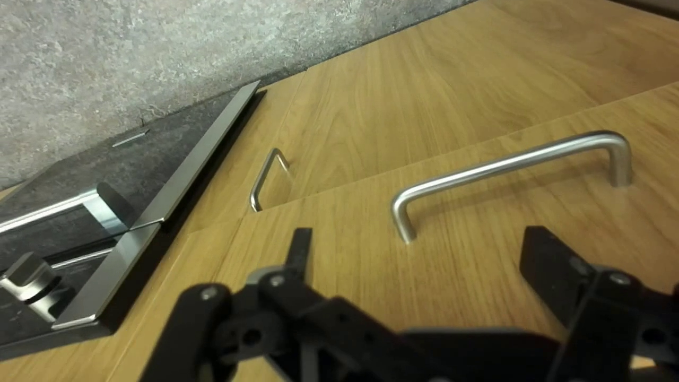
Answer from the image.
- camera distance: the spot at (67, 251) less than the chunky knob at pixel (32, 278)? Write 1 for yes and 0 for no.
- 0
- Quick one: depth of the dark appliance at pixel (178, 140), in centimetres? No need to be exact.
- approx. 69 cm
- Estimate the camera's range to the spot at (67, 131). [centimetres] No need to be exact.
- approx. 109 cm
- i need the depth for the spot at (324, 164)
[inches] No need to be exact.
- approx. 17 in
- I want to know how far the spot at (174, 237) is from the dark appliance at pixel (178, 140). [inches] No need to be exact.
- approx. 13 in
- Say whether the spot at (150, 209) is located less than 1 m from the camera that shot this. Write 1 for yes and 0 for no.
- 1
